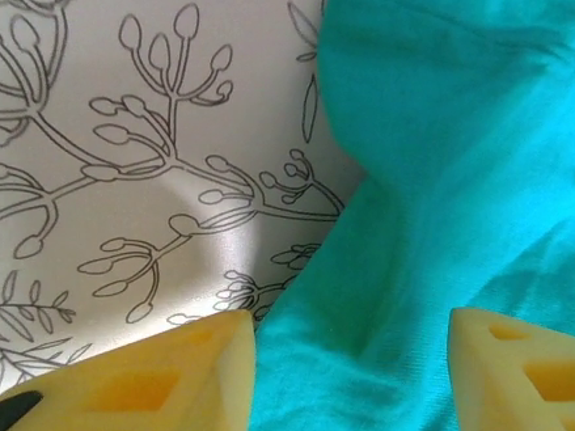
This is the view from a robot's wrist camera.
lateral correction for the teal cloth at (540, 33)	Right
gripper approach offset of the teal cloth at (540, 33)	4.1 centimeters
